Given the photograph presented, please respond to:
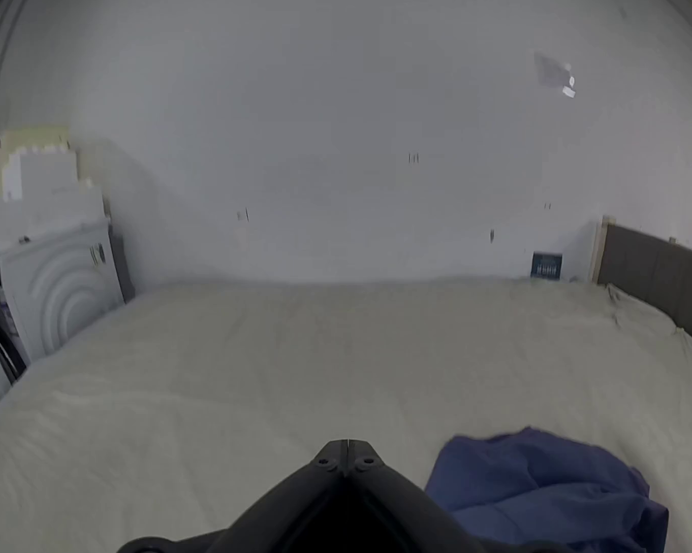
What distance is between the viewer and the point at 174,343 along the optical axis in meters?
0.598

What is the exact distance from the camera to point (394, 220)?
1.064 meters

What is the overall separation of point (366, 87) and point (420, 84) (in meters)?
0.203

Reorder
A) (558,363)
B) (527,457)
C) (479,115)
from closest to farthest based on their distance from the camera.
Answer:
(527,457), (558,363), (479,115)

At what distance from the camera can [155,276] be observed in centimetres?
112.3

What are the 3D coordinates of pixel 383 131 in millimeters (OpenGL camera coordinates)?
(135, 534, -976)

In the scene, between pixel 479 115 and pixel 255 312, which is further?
pixel 479 115

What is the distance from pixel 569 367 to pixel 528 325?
199 millimetres

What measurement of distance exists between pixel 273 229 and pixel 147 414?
0.816 m

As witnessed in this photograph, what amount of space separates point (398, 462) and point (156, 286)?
125.8 cm

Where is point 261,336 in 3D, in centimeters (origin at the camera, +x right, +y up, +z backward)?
(-19.7, -13.6, -63.9)

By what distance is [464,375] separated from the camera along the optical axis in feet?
1.591

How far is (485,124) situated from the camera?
0.952 metres

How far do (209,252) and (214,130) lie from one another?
1.616 ft

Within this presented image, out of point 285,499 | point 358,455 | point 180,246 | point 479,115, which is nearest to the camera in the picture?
point 285,499

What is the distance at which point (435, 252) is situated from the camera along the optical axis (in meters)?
1.097

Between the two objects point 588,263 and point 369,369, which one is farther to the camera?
point 588,263

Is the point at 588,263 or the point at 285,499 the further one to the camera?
the point at 588,263

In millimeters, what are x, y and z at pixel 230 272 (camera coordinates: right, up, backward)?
(-469, 25, -1122)

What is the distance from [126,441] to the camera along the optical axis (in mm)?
309

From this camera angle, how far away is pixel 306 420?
38.9 cm

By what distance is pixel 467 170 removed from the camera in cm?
100.7

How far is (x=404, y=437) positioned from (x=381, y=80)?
111.2cm
